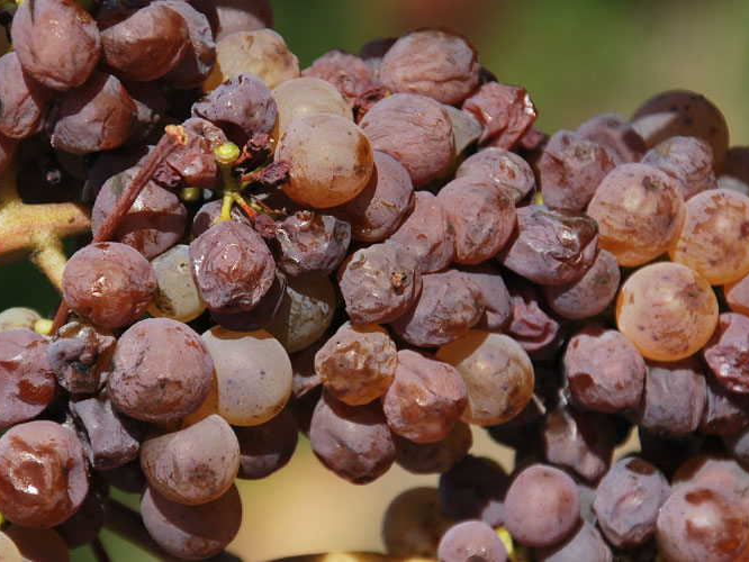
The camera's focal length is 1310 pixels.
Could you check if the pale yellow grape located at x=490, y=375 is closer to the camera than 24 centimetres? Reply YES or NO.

YES

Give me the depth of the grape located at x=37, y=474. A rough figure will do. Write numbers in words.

sixteen centimetres

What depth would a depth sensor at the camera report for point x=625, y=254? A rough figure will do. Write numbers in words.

nineteen centimetres

